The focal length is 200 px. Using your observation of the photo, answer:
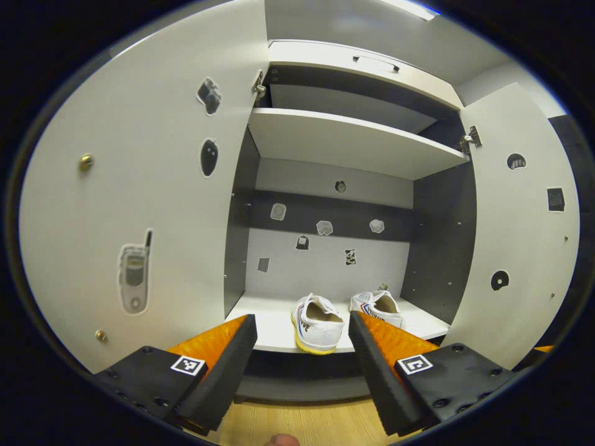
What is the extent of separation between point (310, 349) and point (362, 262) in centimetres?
38.4

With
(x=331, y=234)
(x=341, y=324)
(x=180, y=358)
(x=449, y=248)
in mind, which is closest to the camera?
(x=180, y=358)

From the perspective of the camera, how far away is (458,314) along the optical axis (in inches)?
10.99

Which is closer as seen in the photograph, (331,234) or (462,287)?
(462,287)

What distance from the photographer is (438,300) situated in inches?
14.67

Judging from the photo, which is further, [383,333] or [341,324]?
[341,324]

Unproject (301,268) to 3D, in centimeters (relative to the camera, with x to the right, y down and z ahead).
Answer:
(1.1, 15.0, 56.1)

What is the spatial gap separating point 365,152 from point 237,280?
0.465 meters

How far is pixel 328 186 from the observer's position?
1.795ft

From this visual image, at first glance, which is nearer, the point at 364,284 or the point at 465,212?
the point at 465,212

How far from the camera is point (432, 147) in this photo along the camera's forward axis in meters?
0.327

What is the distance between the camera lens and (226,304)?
13.73 inches

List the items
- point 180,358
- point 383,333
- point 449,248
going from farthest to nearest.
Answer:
point 449,248
point 383,333
point 180,358

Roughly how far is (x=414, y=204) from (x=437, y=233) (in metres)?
0.163

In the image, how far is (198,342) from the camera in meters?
0.090

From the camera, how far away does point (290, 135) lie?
39.2cm

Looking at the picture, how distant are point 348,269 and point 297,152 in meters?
0.409

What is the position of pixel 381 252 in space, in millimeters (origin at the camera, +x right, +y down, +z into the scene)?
(264, 105, 577)

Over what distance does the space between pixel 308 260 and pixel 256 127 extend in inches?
16.45

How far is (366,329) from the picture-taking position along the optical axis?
4.45 inches

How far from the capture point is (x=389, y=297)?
360 mm

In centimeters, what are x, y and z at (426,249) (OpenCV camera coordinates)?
(36.8, 8.4, 47.8)

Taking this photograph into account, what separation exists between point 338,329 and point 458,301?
307 millimetres
